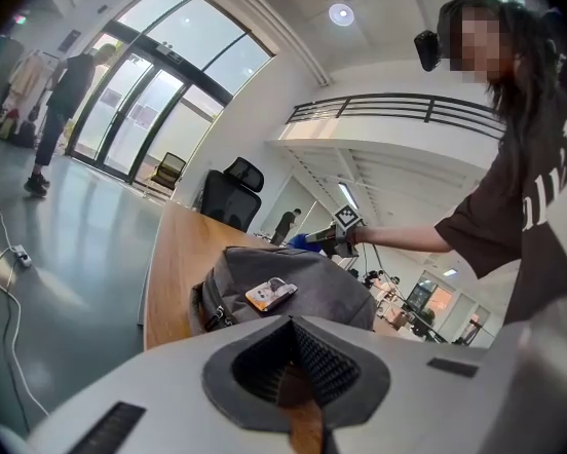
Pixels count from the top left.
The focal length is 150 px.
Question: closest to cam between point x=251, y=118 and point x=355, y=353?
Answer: point x=355, y=353

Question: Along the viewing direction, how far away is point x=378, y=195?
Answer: 3.27 metres

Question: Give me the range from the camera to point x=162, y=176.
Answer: 2.72 metres

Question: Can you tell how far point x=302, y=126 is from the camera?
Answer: 2.77 metres

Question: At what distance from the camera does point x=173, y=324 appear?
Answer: 0.16 metres

